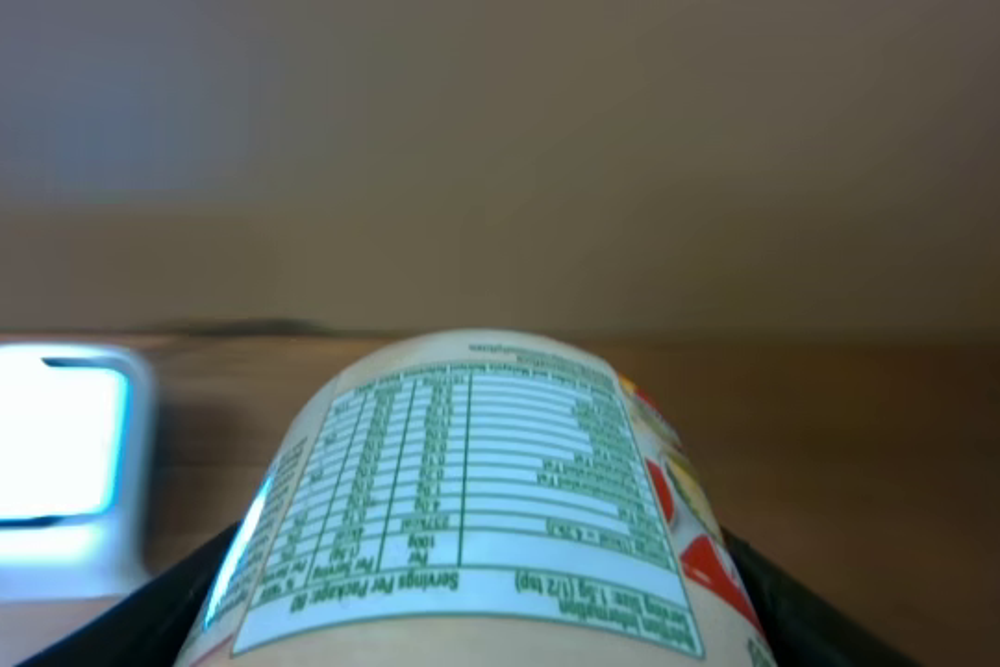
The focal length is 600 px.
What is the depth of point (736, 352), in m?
0.487
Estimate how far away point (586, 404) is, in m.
0.082
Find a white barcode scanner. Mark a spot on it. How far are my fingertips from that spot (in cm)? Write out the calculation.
Where the fingertips would meet: at (478, 552), depth: about 9.5 cm
White barcode scanner: at (26, 414), depth: about 30.4 cm
Forward = object depth - fingertip depth = 30.4 - 9.5 = 20.9 cm
Right of the fingertips: about -23.1 cm
Down from the fingertips: about 0.8 cm
Straight-line distance = sqrt(forward^2 + right^2 + down^2) = sqrt(20.9^2 + (-23.1)^2 + 0.8^2) = 31.2 cm
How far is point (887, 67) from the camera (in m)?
0.266
